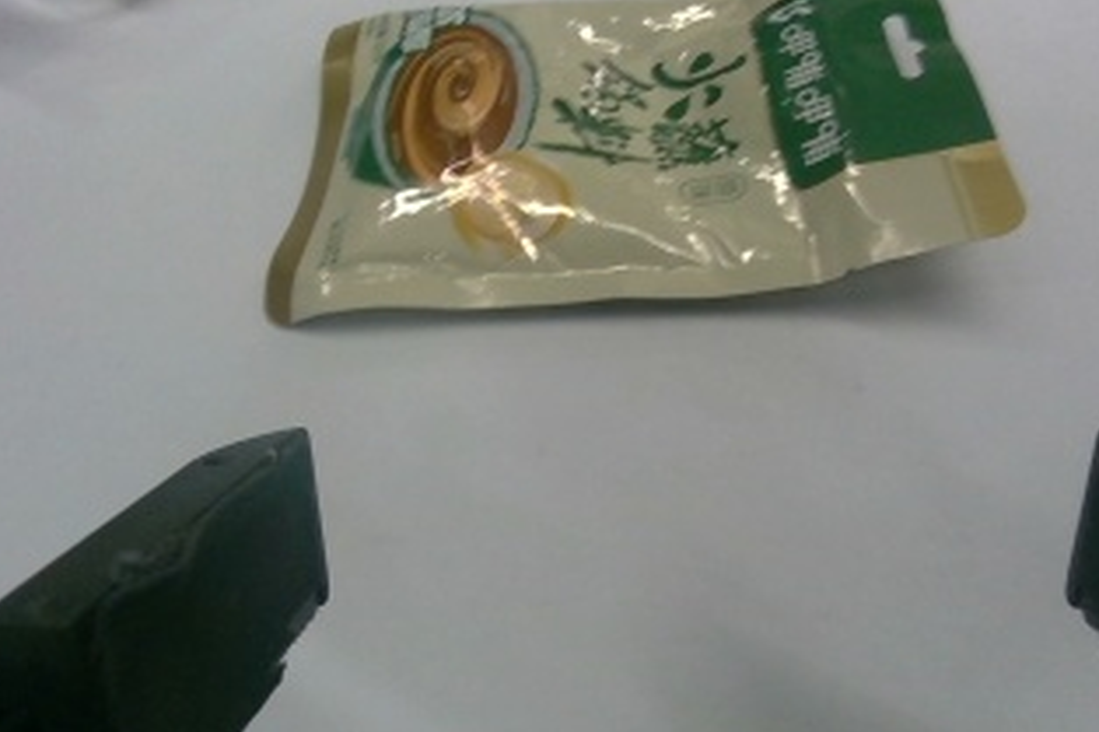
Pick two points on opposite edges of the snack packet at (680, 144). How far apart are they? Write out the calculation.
Real size ≈ 17.7 cm
Endpoints: (312, 166), (993, 126)
Size in the image = sqrt((993 - 312)^2 + (166 - 126)^2) = 682 px
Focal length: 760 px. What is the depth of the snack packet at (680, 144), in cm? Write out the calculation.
Distance from the camera = focal length * real size / size in the image = 760 * 17.7 / 682 = 19.7 cm
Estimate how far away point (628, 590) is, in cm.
15.3
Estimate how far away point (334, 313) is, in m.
0.190
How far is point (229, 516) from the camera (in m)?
0.070
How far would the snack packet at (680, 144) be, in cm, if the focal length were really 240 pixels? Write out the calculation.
Distance from the camera = focal length * real size / size in the image = 240 * 17.7 / 682 = 6.2 cm
